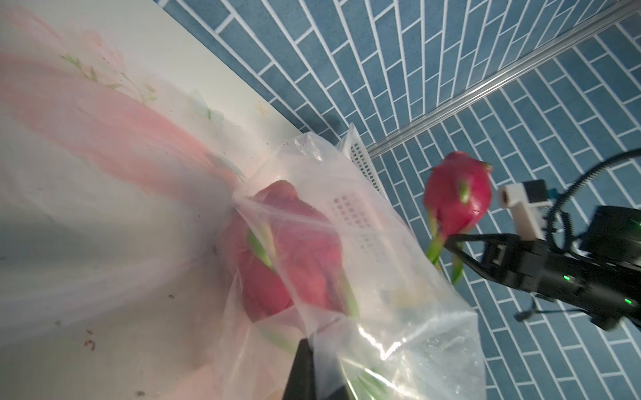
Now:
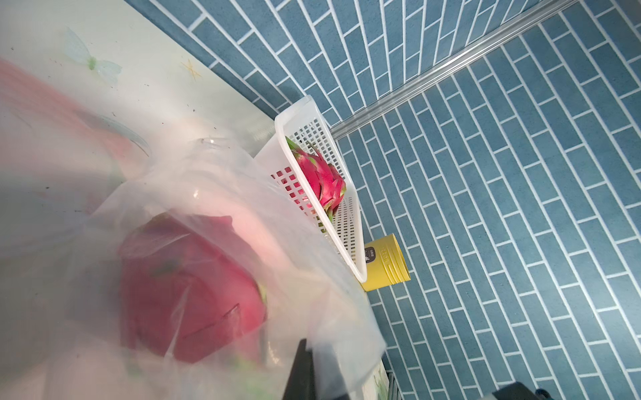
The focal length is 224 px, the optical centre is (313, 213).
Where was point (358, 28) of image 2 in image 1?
[399, 63]
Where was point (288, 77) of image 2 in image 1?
[333, 107]
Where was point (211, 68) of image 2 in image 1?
[271, 104]
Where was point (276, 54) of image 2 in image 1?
[326, 89]
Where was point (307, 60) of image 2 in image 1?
[352, 92]
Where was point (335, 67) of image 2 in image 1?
[375, 96]
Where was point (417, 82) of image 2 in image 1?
[449, 105]
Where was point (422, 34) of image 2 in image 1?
[457, 64]
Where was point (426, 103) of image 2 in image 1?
[459, 124]
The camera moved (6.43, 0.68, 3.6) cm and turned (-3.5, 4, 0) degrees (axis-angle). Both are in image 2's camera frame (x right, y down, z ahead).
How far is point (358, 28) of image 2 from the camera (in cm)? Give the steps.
Same point in image 1: (399, 63)
Lens distortion: small, but non-square pixels can throw off triangulation
Depth ≈ 43.6 cm
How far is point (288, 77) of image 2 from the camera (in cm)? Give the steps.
Same point in image 1: (333, 107)
Lens distortion: small, but non-square pixels can throw off triangulation
Depth ≈ 48.8 cm
